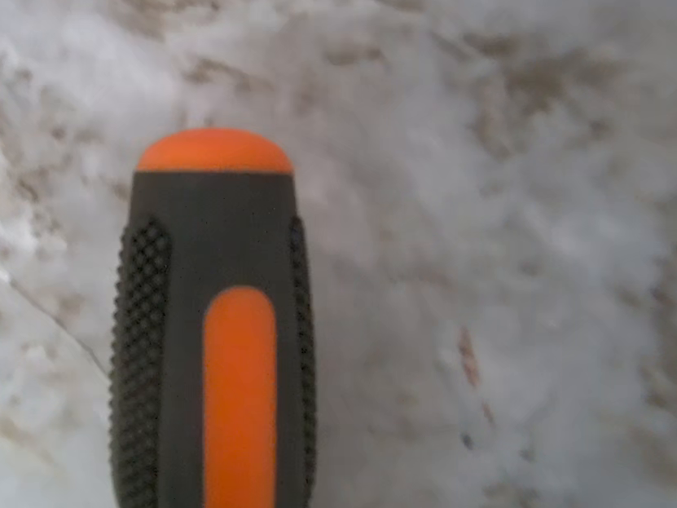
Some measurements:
Determine whether the spot at pixel (595,415) is positioned at a distance of less than 3 inches from the camera. Return a boolean.
Answer: false
From where this photo was taken, how far away is the spot at pixel (572,240)?
Answer: 4 inches
Length of the straight line joining the spot at pixel (41,103) and the spot at pixel (572,240)?
Answer: 4 inches
For this image, determine the depth of the spot at pixel (412,470).
Answer: 4 inches
Could you tell me how far apart the spot at pixel (417,286) and the spot at pixel (21,89) really are?
Answer: 3 inches
What depth would a depth sensor at the camera report for the spot at pixel (417,286)?
Answer: 4 inches
